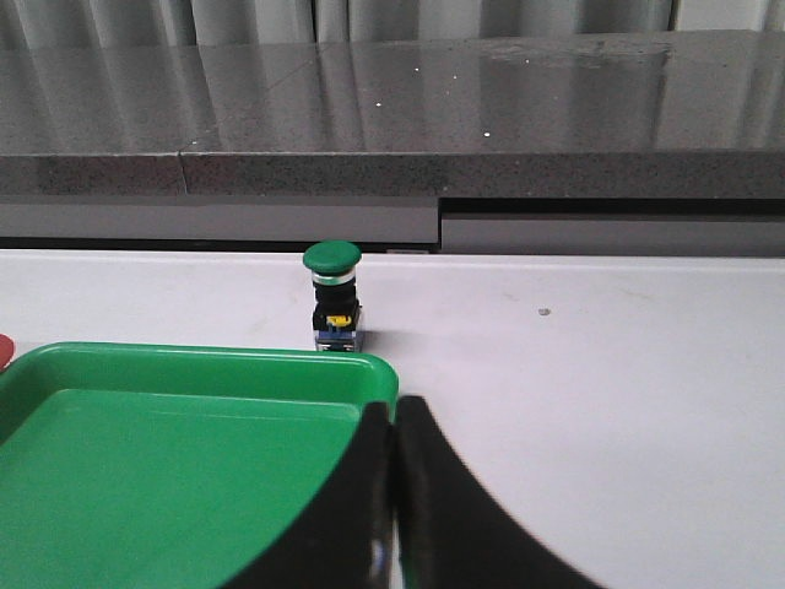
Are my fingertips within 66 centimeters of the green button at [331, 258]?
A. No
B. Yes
B
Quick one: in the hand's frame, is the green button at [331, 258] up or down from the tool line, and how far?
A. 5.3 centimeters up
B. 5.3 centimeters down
B
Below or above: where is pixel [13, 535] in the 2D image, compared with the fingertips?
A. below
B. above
A
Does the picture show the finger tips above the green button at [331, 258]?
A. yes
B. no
B
